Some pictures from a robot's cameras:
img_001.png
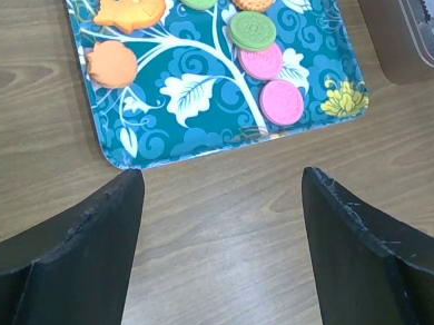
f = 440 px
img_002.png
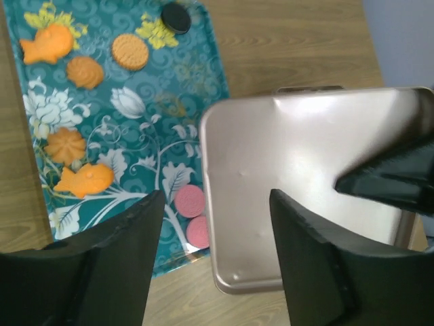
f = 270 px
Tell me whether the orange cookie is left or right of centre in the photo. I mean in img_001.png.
left

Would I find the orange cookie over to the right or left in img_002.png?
left

